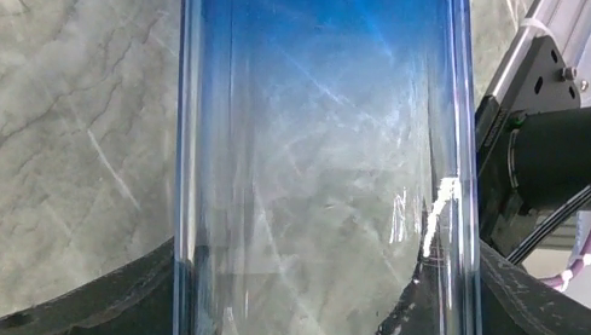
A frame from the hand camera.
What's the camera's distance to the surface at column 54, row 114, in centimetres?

roughly 17.7 centimetres

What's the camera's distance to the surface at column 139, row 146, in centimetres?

roughly 19.3 centimetres

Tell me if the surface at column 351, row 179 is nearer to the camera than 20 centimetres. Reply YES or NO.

YES

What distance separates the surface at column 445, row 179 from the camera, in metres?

roughly 0.102 metres

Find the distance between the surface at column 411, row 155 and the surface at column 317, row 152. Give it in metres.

roughly 0.019 metres

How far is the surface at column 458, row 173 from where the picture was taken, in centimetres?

roughly 10.2 centimetres

